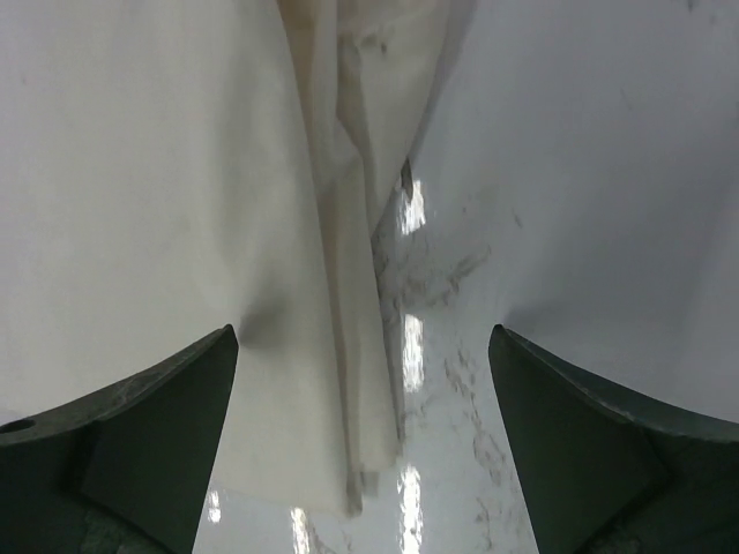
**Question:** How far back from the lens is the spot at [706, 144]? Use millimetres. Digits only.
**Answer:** 115

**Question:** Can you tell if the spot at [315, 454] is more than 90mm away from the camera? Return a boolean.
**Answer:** true

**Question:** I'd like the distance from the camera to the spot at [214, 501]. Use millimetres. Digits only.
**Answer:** 254

